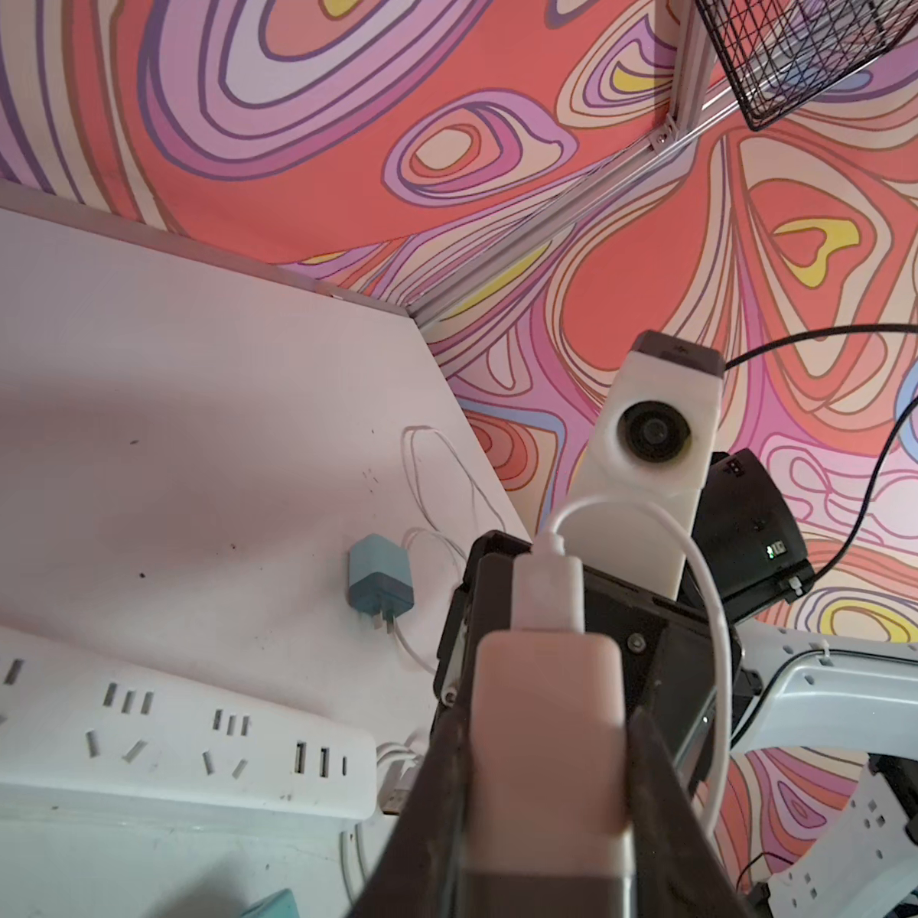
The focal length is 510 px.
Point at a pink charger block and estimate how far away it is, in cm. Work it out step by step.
Position in the image: (548, 754)
Endpoints: (476, 773), (626, 764)
Size in pixels = sqrt((626 - 476)^2 + (773 - 764)^2) = 150 px
Actual size: about 2.4 cm
Distance from the camera = focal length * actual size / size in pixels = 510 * 2.4 / 150 = 8.2 cm
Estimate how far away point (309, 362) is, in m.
0.44
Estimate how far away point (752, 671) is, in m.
0.30
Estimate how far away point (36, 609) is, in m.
0.19
